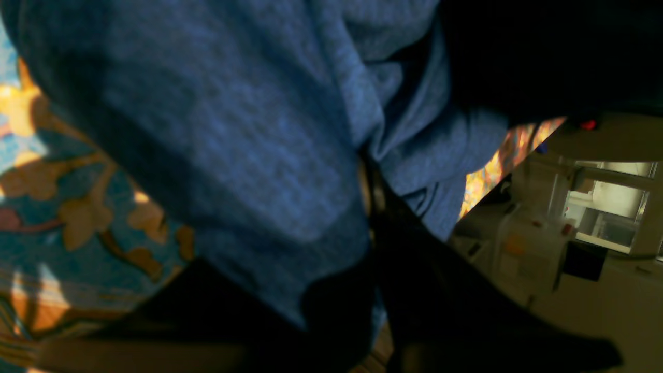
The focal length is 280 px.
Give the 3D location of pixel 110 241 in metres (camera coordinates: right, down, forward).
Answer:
(-0.074, 0.017, 0.091)

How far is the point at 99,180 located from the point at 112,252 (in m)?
0.03

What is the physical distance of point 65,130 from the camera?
77 mm

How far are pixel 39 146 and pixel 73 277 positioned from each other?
0.04m

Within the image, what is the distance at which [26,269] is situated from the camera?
7.8 centimetres

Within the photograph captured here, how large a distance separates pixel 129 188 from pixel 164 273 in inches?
1.35

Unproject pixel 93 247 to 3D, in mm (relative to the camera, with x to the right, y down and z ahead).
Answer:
(-77, 18, 88)

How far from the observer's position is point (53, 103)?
0.07m

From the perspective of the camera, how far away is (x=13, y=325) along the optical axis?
0.08 metres

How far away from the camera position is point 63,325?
8.7cm

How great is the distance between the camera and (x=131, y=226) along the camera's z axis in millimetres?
94

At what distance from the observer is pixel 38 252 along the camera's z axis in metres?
0.08

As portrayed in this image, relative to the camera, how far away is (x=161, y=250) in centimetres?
10.1

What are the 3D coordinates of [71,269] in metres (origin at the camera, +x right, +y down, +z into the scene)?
(-0.081, 0.025, 0.085)

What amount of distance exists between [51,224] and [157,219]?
0.03 meters

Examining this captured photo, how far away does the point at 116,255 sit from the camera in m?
0.09

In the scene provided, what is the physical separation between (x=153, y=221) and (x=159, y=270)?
19 mm
